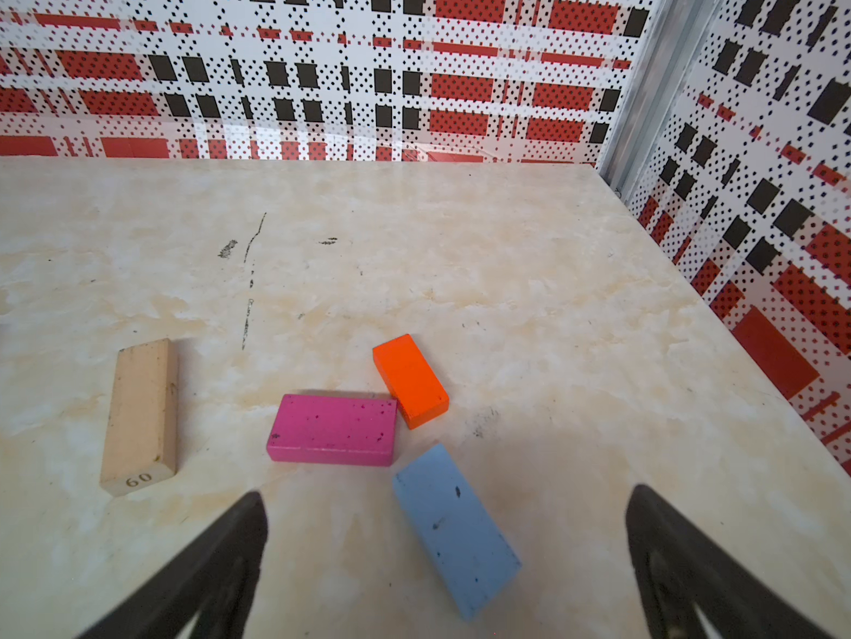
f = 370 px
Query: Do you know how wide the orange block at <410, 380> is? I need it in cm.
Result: approximately 3 cm
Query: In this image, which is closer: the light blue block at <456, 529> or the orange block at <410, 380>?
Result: the light blue block
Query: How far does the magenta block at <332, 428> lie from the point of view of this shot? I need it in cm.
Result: approximately 18 cm
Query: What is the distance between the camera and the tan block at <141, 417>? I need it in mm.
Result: approximately 179 mm
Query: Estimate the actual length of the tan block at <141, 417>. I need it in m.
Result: approximately 0.07 m
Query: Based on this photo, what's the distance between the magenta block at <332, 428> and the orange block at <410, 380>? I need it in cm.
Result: approximately 5 cm
